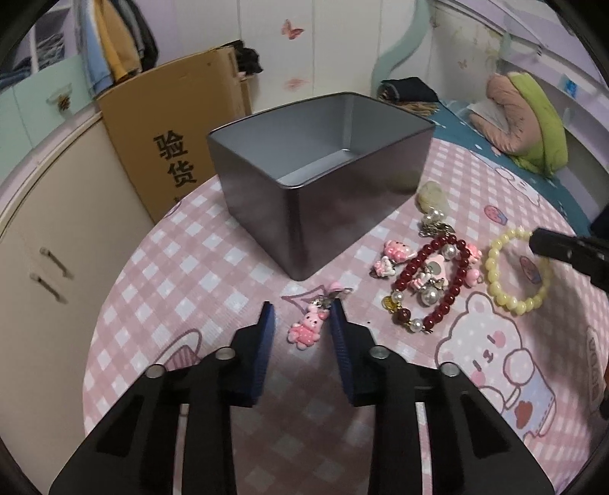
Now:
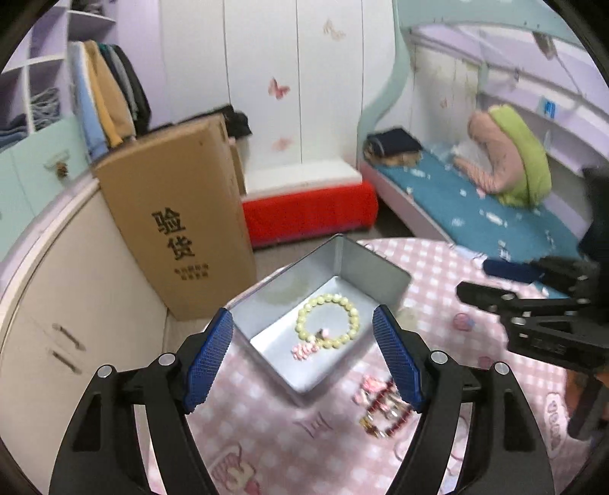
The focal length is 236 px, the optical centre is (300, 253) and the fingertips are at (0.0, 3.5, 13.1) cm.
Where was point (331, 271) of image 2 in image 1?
[339, 140]
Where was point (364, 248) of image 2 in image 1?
[379, 101]
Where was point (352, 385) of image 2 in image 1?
[370, 253]
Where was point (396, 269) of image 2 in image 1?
[414, 117]
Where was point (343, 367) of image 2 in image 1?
[357, 231]
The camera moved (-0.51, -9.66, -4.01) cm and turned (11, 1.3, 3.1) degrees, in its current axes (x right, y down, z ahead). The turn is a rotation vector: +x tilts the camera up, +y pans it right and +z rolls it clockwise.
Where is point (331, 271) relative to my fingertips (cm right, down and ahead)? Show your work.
Match in image 1: (339, 140)
Lens distortion: too large to triangulate
Depth by eye ≈ 28.5 cm
Right of the camera = (x − centre x) × depth / focal length = (331 − 300) × 28.5 / 236 = 3.7 cm
Down from the camera = (y − centre y) × depth / focal length = (271 − 253) × 28.5 / 236 = 2.2 cm
Offset = (right, down, depth) − fingertips = (3.7, 2.2, 28.5) − (0.0, 3.5, 13.1) = (3.7, -1.3, 15.4) cm
Is that point where the fingertips would close? no
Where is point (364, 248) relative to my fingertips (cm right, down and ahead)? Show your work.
Match in image 1: (379, 101)
Lens distortion: too large to triangulate
Depth by eye ≈ 23.1 cm
Right of the camera ≈ 6.5 cm
Down from the camera ≈ -0.6 cm
Offset = (right, down, depth) − fingertips = (6.5, -0.6, 23.1) − (0.0, 3.5, 13.1) = (6.5, -4.1, 10.0) cm
Is that point where the fingertips would close? no
